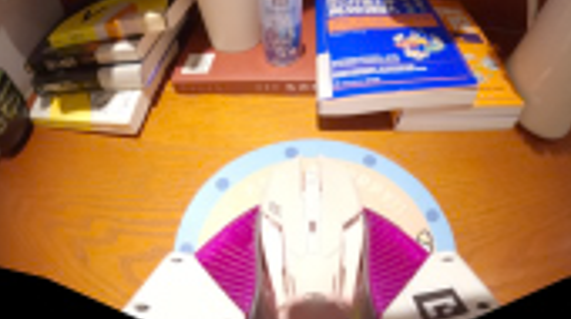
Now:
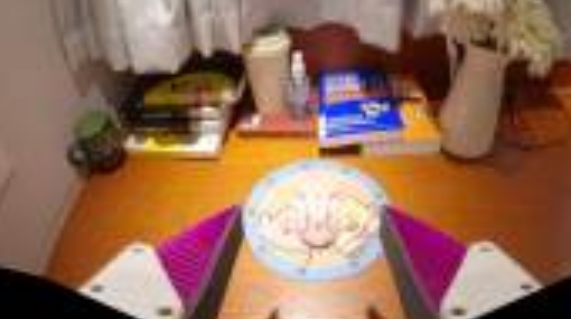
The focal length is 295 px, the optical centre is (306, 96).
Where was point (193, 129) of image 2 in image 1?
[103, 82]
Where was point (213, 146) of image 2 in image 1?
[130, 110]
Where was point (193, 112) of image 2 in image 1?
[102, 53]
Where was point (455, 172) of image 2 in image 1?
[536, 164]
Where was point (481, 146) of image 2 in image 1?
[567, 121]
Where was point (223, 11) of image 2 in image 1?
out of view
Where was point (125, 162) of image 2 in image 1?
[31, 139]
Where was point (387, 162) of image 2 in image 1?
[440, 146]
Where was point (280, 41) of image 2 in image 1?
out of view
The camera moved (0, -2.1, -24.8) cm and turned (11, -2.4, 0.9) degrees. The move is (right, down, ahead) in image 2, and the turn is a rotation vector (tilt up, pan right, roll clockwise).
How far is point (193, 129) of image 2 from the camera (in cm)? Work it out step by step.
In image 1: (103, 82)
Lens distortion: too large to triangulate
Estimated depth ~ 52.1 cm
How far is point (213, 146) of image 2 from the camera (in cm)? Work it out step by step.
In image 1: (130, 110)
Lens distortion: too large to triangulate
Estimated depth ~ 50.6 cm
